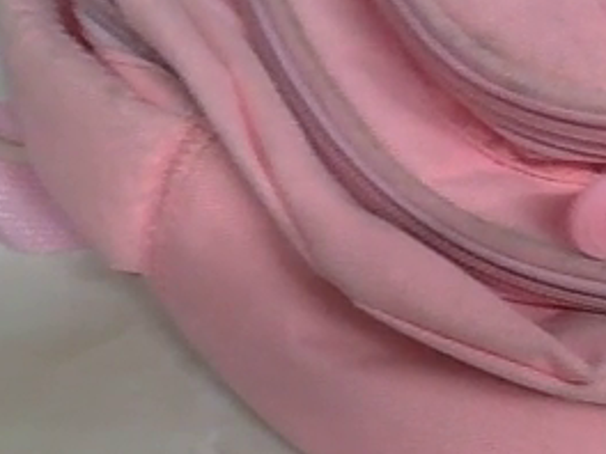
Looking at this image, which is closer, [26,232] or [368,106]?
[368,106]

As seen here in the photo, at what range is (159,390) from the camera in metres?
0.195

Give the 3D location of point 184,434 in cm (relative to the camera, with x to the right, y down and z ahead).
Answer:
(-2.4, 4.3, 18.6)

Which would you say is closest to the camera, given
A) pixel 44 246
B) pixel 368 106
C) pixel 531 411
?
pixel 531 411

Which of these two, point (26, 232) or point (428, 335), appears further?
point (26, 232)

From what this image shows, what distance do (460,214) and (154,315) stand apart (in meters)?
0.083

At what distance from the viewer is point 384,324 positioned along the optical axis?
0.168 m

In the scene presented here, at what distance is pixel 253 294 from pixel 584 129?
70 millimetres

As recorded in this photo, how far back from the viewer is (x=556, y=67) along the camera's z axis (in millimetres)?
161

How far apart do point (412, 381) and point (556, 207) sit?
41mm

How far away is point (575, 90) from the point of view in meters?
0.156

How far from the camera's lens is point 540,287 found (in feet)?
0.508

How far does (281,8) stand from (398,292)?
0.078 meters

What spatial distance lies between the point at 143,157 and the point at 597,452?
0.103m

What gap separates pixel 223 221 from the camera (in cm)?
18.1

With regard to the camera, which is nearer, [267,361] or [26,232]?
[267,361]

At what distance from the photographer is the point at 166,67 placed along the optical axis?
0.192m

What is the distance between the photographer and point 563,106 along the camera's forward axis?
156 millimetres

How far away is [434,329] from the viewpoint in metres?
0.154

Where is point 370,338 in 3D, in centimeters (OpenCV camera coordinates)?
(1.3, 2.1, 16.9)

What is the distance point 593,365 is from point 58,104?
12.3cm

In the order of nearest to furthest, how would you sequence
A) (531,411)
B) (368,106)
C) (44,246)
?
(531,411), (368,106), (44,246)

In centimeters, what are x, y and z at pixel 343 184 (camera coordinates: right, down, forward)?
(0.8, -0.8, 17.4)
